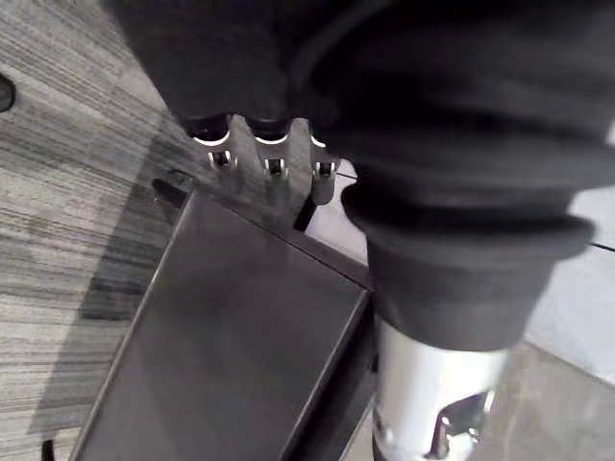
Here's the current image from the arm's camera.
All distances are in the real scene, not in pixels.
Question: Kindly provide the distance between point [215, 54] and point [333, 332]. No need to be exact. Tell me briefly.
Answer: The distance of point [215, 54] from point [333, 332] is about 8 inches.

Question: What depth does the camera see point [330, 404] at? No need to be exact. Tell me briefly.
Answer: The z-distance from the camera to point [330, 404] is 8 inches.

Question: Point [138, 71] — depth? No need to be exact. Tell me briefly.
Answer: The range from the camera to point [138, 71] is 21 inches.

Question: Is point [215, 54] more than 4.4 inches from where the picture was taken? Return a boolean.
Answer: false

